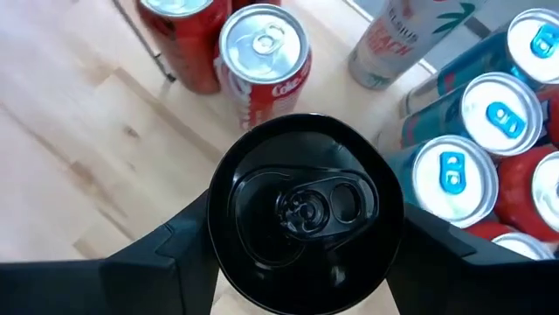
### I'd like to know the distance between the black-topped can at (304, 203) and the red can at (265, 52).
~4.9 inches.

### I'd like to know the distance between the surface at (410, 213) and the surface at (293, 125).
~1.7 inches.

### I'd like to know the distance between the surface at (196, 132) and the surface at (444, 255).
~12.0 inches.

### I'd like to know the distance between the surface at (471, 180) and the surface at (94, 137).
~14.1 inches.

### Which one's nearer, the red can at (265, 52) or the black-topped can at (304, 203)?
The black-topped can.

### Going by depth from the camera, is the surface at (444, 255) the nearer one relative to the surface at (64, 148)? Write 1 for yes and 0 for no.
1

### I'd like to know how much farther the surface at (196, 132) is than the surface at (410, 213) from where the camera is.
~9.8 inches.

### From where this photo was taken, how far away is the surface at (471, 180)?
~6.4 inches.

